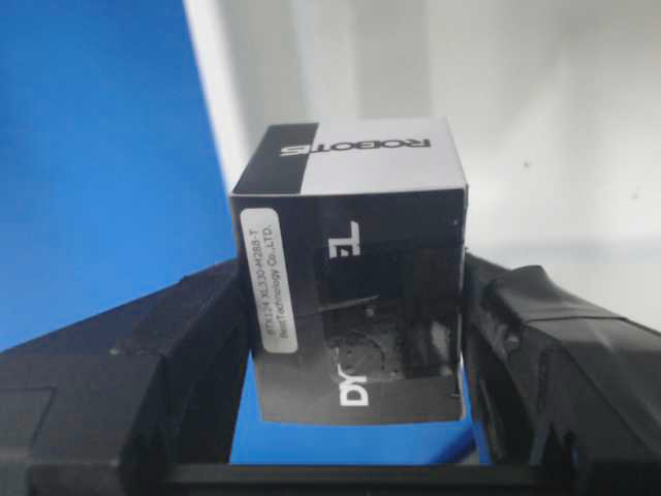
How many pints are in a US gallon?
There are 8 pints in a US gallon.
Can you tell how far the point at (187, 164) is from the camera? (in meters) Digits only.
0.251
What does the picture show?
A black gripper has a small black and white box with printed lettering and a white label between its jaws, above a blue and whitish background.
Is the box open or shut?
The box looks shut.
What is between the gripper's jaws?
A small black and white box.
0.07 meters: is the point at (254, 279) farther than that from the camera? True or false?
true
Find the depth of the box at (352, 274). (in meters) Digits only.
0.135
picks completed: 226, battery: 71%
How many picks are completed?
226 picks
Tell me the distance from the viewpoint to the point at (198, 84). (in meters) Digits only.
0.236
